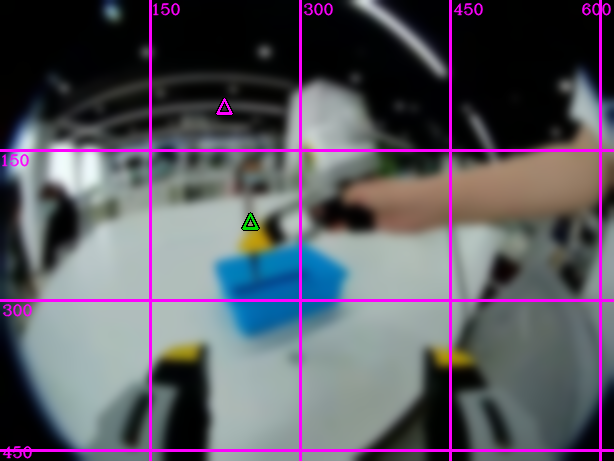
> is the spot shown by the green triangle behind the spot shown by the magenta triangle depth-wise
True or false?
false
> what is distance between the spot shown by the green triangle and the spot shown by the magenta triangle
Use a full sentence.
The distance from the spot shown by the green triangle to the spot shown by the magenta triangle is 489.2 cm.
